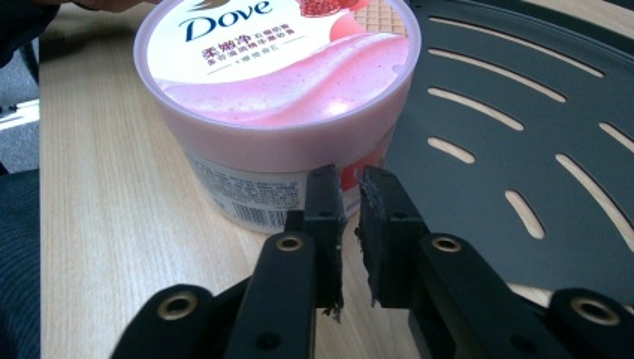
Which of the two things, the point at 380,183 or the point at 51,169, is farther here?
the point at 51,169

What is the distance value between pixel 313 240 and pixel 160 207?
107 mm

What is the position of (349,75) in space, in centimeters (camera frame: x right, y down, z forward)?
(1.0, -3.2, 10.1)

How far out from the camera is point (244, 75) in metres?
0.102

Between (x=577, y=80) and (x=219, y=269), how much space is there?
0.776ft

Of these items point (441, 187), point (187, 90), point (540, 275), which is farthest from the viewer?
point (441, 187)

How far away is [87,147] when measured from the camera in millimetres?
172

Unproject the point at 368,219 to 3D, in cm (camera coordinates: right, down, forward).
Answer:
(1.5, 1.1, 9.1)

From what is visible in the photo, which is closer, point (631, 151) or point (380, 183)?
point (380, 183)

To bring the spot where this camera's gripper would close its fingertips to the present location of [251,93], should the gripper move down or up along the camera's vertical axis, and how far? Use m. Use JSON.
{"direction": "up", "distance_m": 0.032}

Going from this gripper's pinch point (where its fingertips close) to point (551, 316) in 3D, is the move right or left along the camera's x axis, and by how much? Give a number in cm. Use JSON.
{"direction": "right", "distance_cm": 3.4}

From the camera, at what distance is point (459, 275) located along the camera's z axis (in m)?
0.062

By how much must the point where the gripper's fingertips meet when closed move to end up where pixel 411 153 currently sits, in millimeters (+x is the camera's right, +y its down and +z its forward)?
(41, -20, 56)

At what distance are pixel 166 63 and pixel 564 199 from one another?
0.180 metres

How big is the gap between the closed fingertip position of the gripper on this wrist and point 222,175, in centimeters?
4.2

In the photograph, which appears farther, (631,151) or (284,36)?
(631,151)

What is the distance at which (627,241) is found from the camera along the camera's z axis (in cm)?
14.2

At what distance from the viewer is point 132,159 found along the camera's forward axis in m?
0.168

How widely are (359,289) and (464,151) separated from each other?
92 mm

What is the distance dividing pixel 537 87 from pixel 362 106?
0.165 meters

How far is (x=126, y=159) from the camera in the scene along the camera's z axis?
16.8 centimetres

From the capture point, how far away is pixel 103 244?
0.464 feet

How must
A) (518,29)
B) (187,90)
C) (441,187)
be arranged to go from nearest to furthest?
(187,90) → (441,187) → (518,29)

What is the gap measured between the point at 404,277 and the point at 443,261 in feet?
0.050

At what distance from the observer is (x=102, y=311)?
126 millimetres

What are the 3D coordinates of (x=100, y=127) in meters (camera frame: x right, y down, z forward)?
(-0.120, -0.028, 0.180)

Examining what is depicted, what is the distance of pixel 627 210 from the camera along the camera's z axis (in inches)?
5.95
